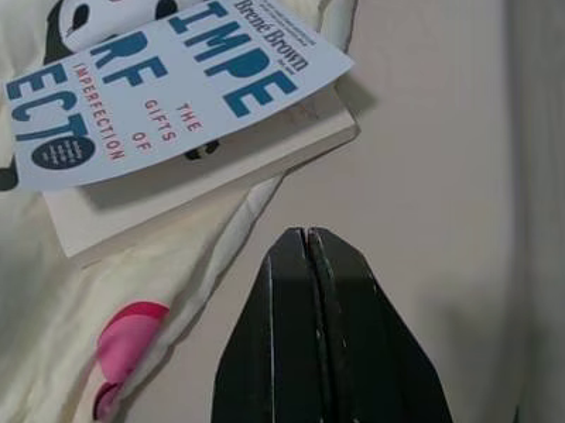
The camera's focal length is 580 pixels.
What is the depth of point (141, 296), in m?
0.327
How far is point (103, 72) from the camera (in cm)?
38.5
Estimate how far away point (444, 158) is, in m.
0.372
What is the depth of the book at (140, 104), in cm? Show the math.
Actual size ≈ 19.6 cm
Edge pixels: (15, 154), (317, 35)
Size in the image = √((317 - 15)² + (154 - 35)²) = 325 px
Distance from the camera = focal length × actual size / size in the image = 580 × 19.6 / 325 = 35.0 cm
